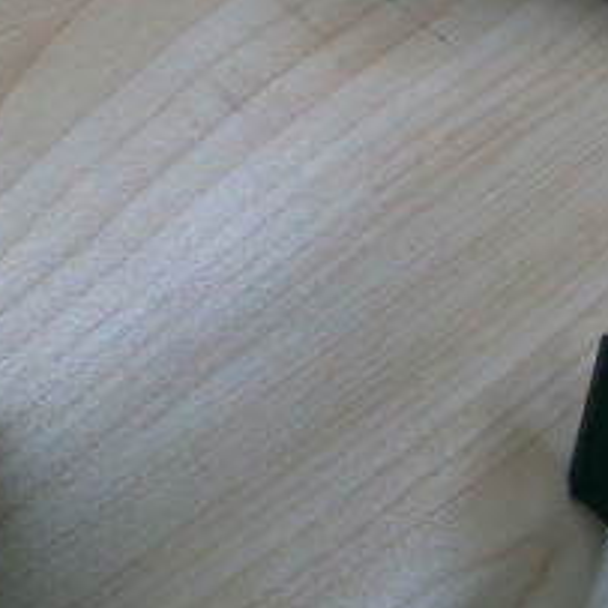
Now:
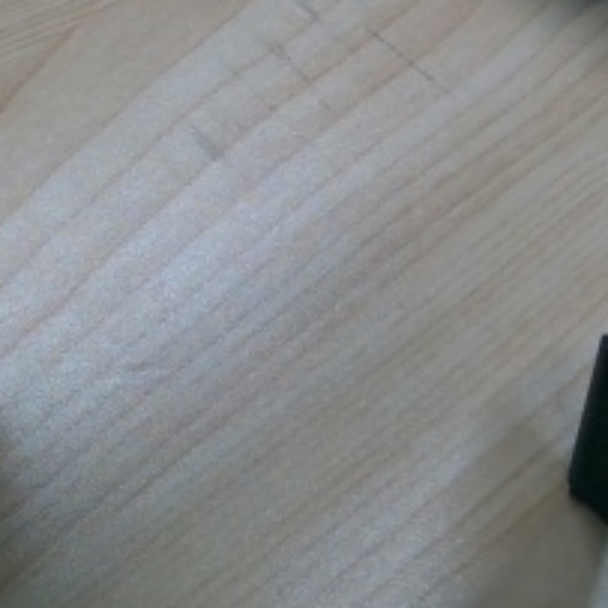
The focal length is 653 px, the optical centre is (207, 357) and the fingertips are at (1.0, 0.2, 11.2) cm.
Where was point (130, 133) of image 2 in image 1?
[153, 85]
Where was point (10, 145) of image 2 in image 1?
[39, 95]
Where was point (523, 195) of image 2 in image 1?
[532, 148]
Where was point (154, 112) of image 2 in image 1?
[176, 66]
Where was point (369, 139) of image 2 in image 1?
[384, 94]
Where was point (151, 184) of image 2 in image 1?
[173, 133]
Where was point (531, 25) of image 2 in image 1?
out of view
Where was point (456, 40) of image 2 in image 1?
[468, 4]
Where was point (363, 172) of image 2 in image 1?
[377, 125]
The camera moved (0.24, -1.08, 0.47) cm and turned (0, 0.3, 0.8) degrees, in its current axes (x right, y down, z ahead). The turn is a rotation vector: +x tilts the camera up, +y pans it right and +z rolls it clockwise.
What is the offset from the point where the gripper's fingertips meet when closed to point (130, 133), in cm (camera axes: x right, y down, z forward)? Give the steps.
Same point in image 1: (153, 85)
Lens distortion: small
Corrected for the turn = (153, 85) rotated by (0, -0.3, -0.8) degrees = (146, 86)
Disparity in y = 86 − 133 = -47 px
Pixels from centre = 86 − 357 = -271 px
Depth = (focal length × move down − pixels from centre × move ahead) / disparity = (653 × (-1.08) − (-271) × 0.47) / (-47) = (-705.24 − (-127.37)) / (-47) = -577.87 / (-47) = 12.3 cm
Right of the camera = (x − centre x) × depth / focal length = (130 − 207) × 12.3 / 653 = -1.5 cm
Down from the camera = (y − centre y) × depth / focal length = (133 − 357) × 12.3 / 653 = -4.2 cm
From the fingertips = (right, down, depth) − fingertips = (-1.5, -4.2, 12.3) − (1.0, 0.2, 11.2) = (-2.5, -4.4, 1.1) cm
Between the fingers? no
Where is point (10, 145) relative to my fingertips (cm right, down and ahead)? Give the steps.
Same point in image 1: (39, 95)
Lens distortion: small
Corrected for the turn = (39, 95) rotated by (0, -0.3, -0.8) degrees = (32, 97)
Disparity in y = 97 − 145 = -48 px
Pixels from centre = 97 − 357 = -260 px
Depth = (focal length × move down − pixels from centre × move ahead) / disparity = (653 × (-1.08) − (-260) × 0.47) / (-48) = (-705.24 − (-122.2)) / (-48) = -583.04 / (-48) = 12.1 cm
Right of the camera = (x − centre x) × depth / focal length = (10 − 207) × 12.1 / 653 = -3.7 cm
Down from the camera = (y − centre y) × depth / focal length = (145 − 357) × 12.1 / 653 = -3.9 cm
From the fingertips = (right, down, depth) − fingertips = (-3.7, -3.9, 12.1) − (1.0, 0.2, 11.2) = (-4.7, -4.1, 0.9) cm
Between the fingers? no
